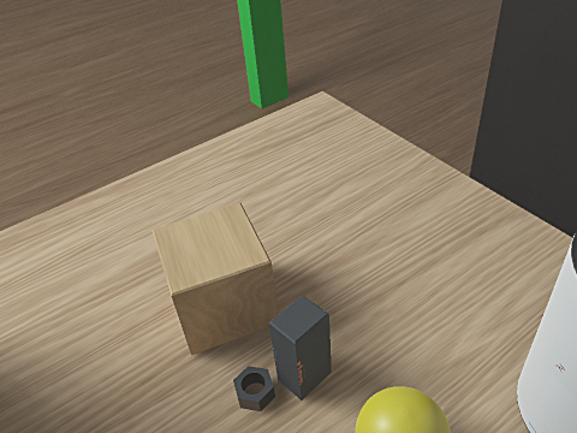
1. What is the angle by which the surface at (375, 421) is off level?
about 39 degrees
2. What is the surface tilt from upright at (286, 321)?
about 90 degrees
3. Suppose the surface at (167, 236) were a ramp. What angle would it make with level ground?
about 0 degrees
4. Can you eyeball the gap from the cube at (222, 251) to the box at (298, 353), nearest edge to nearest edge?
about 2.7 cm
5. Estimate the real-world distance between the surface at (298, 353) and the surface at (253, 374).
about 4.5 cm
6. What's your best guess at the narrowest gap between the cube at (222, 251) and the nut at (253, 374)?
about 2.6 cm
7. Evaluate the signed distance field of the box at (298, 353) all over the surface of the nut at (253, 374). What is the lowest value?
about 0.4 cm
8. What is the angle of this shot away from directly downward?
about 48 degrees
